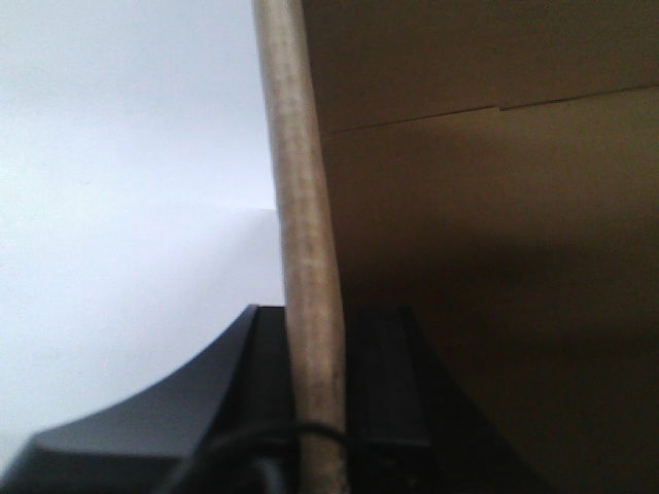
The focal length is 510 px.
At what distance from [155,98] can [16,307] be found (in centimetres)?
17.9

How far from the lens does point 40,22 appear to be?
1.301ft

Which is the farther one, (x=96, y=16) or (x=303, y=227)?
(x=96, y=16)

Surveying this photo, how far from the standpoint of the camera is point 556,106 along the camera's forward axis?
355 mm

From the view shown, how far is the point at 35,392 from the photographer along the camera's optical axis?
0.337 m

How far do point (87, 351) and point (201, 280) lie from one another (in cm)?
8.8

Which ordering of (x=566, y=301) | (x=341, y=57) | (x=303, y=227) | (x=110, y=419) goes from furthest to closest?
(x=566, y=301) → (x=341, y=57) → (x=303, y=227) → (x=110, y=419)

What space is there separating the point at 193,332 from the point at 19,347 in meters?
0.115

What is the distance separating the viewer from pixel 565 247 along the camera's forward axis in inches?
13.22

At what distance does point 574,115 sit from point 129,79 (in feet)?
1.074

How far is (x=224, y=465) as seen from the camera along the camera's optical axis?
0.214ft

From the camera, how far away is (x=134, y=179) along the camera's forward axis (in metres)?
0.376

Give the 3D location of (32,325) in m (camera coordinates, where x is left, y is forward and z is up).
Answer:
(0.194, 0.348, -0.069)

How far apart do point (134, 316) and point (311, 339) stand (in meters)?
0.297

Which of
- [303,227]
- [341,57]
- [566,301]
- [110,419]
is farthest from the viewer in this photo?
[566,301]

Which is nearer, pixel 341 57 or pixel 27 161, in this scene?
pixel 341 57

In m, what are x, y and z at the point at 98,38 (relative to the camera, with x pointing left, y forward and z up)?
(0.171, 0.399, 0.145)

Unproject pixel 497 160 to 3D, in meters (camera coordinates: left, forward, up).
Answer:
(-0.122, 0.346, 0.044)

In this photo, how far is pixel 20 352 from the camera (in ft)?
1.125

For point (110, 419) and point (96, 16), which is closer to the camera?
point (110, 419)

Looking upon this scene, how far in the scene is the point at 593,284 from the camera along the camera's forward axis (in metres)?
0.333

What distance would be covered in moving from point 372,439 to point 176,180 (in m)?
0.330

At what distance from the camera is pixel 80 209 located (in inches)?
14.54
